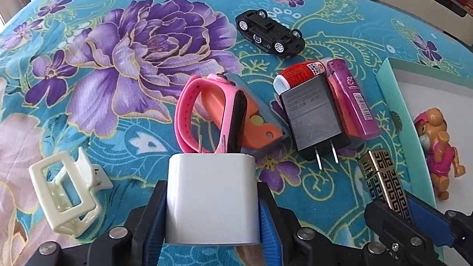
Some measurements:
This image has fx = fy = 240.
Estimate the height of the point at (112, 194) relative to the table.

0 mm

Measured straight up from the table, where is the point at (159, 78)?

0 mm

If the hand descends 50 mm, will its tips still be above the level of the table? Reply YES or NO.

NO

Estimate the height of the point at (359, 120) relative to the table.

25 mm

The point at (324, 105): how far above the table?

35 mm

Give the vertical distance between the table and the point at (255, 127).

18 mm

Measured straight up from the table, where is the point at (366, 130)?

26 mm

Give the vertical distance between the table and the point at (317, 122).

29 mm

